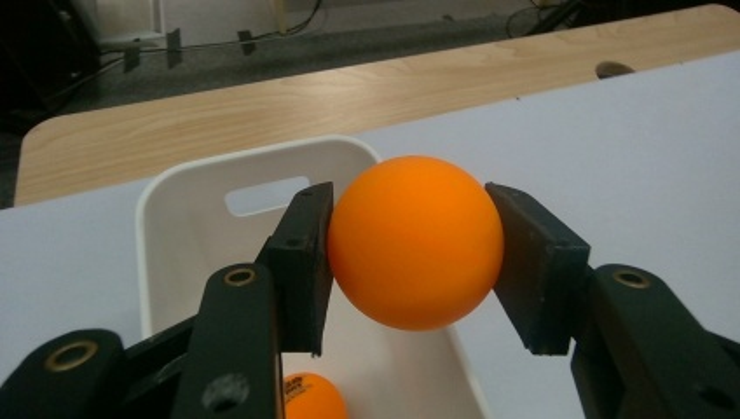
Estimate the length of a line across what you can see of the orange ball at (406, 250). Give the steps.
Real span ≈ 4.1 cm
Opposite edges: (354, 304), (476, 181)
Span in pixels = √((476 - 354)² + (304 - 181)²) = 173 px
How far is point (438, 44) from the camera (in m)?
1.524
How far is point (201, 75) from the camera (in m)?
1.359
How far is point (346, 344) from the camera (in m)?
0.216
